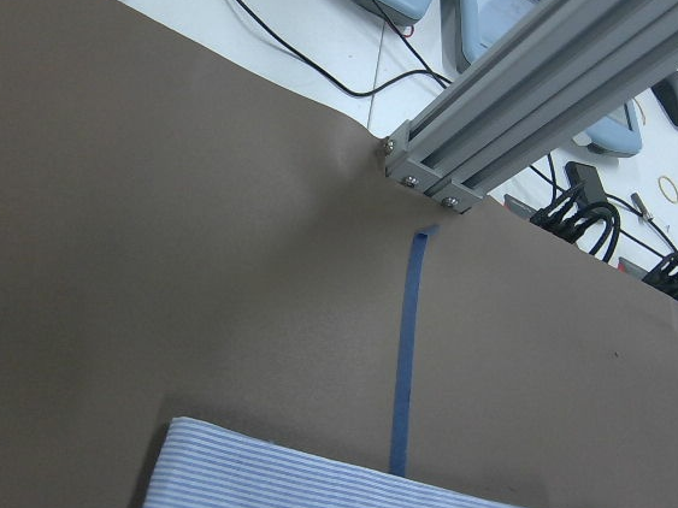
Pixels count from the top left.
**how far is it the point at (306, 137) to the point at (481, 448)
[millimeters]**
It comes to 206 millimeters.

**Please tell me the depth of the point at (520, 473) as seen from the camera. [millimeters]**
The depth is 323 millimeters.

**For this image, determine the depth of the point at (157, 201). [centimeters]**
Estimated at 27.2 centimeters.

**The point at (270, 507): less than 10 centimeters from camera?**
No

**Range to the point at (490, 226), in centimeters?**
That's 39.7 centimeters.

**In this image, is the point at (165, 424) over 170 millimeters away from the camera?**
Yes

